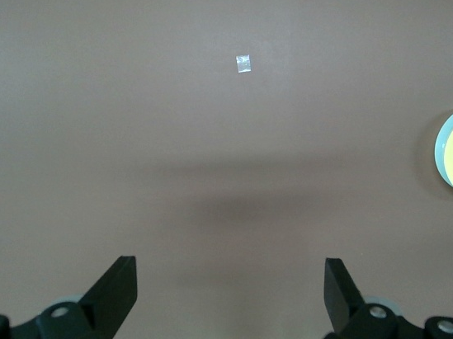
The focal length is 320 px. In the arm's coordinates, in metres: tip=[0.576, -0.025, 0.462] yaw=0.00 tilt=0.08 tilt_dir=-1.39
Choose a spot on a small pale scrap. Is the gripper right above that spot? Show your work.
Small pale scrap: at (243, 60)
Spot straight below the gripper: (242, 142)
Error right in the picture ≈ 0.004 m
Error up in the picture ≈ 0.139 m
Picture right, in the arm's axes = (cos(yaw), sin(yaw)) = (cos(0.00), sin(0.00)) = (1.000, 0.000)
Picture up, in the arm's axes = (-sin(yaw), cos(yaw)) = (0.000, 1.000)
Move = error right × picture right + error up × picture up = 0.004 × (1.000, 0.000) + 0.139 × (0.000, 1.000) = (0.004, 0.139) m
Target = tip + move = (0.576, -0.025) + (0.004, 0.139) = (0.580, 0.114) m
Length of the move = √(0.004² + 0.139²) = 0.139 m
Lined up (within 0.02 m)? 0.139 ≥ 0.02, so no
